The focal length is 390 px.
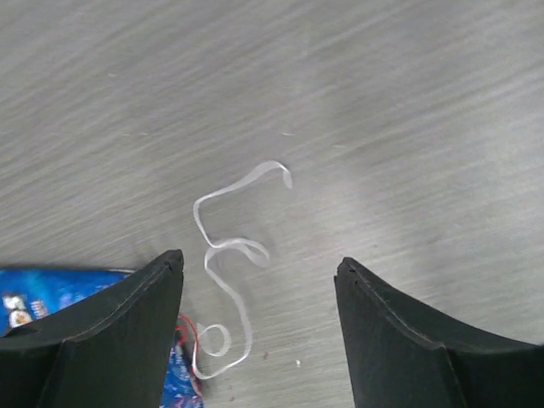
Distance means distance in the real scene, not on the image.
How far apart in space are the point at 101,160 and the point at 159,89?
3.94 inches

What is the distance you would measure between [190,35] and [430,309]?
33.9 centimetres

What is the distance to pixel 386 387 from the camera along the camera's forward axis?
0.087m

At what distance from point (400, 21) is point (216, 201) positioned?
224 mm

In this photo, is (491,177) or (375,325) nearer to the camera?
(375,325)

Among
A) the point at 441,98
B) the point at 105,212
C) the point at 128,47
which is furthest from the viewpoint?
the point at 105,212

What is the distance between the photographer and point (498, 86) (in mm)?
311

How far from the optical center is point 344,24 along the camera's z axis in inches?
12.90

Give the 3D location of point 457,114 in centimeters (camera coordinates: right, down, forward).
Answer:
(15.1, -7.2, 32.2)

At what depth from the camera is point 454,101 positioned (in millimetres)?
321

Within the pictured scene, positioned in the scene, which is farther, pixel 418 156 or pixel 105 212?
pixel 105 212

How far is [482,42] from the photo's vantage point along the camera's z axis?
0.308 metres

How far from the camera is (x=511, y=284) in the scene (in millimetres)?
339

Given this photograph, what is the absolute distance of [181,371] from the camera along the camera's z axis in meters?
0.407

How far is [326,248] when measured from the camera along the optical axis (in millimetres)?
370

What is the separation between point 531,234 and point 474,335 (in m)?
0.308

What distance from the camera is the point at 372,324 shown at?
0.326 ft

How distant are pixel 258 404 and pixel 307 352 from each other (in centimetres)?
8.9

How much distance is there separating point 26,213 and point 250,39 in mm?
320

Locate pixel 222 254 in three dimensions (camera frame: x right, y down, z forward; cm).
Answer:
(-5.0, 5.1, 39.6)

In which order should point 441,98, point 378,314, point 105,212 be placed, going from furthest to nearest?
point 105,212, point 441,98, point 378,314

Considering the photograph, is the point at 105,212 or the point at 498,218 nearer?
the point at 498,218

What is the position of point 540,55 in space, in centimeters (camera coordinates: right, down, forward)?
(20.3, -11.2, 30.1)
